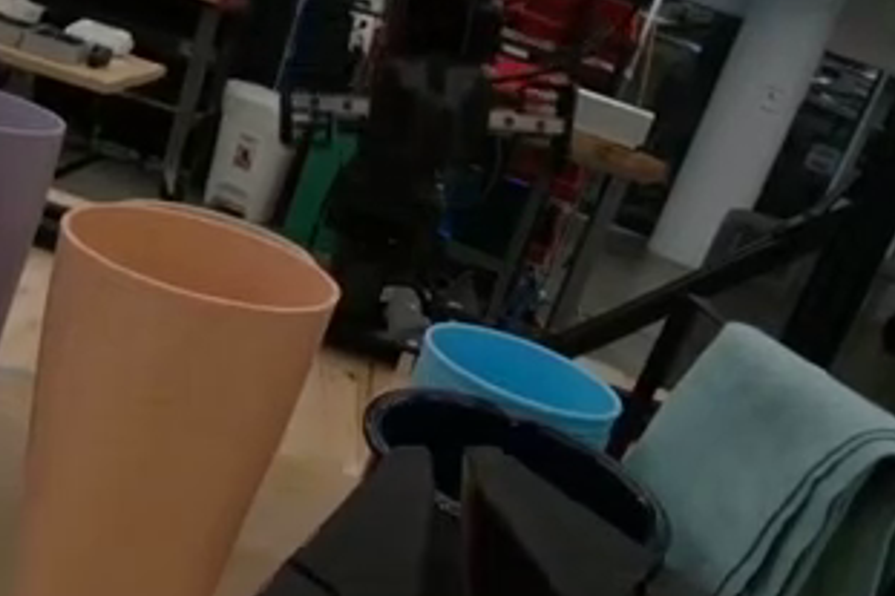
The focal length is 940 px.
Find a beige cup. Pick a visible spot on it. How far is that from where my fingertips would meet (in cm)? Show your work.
Where the fingertips would meet: at (458, 501), depth ≈ 11.0 cm
Beige cup: at (188, 303), depth ≈ 24.5 cm
Ahead = object depth − fingertip depth = 24.5 − 11.0 = 13.5 cm
Right of the fingertips ≈ -5.8 cm
Down from the fingertips ≈ -2.8 cm
Total distance = √(ahead² + right² + down²) = √(13.5² + (-5.8)² + (-2.8)²) = 15.0 cm
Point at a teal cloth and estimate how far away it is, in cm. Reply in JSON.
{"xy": [764, 447], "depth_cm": 30.6}
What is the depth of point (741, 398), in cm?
33.5
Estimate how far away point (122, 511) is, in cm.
26.8
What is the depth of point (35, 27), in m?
2.67
